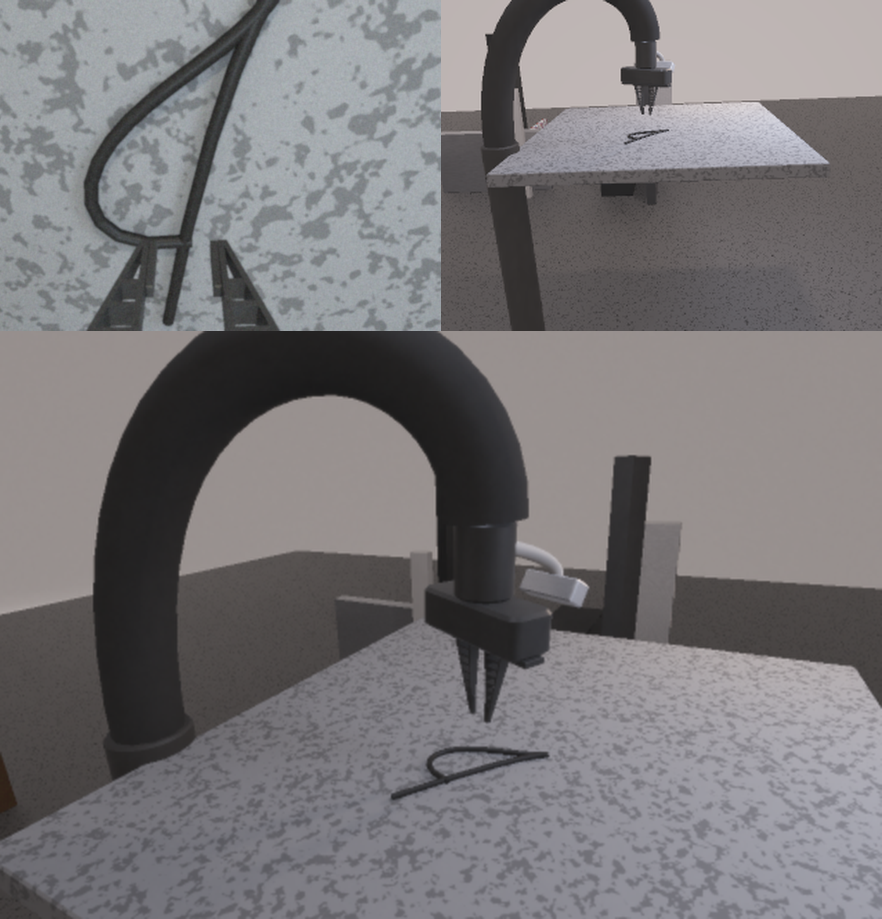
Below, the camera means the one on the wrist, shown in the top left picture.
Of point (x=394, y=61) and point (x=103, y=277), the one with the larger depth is point (x=103, y=277).
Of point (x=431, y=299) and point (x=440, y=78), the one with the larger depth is point (x=431, y=299).
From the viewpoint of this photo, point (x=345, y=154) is 7.2 inches away.
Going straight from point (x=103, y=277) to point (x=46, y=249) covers 1.3 inches.
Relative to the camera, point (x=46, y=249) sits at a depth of 8.0 inches.
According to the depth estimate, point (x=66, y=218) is 7.7 inches from the camera.
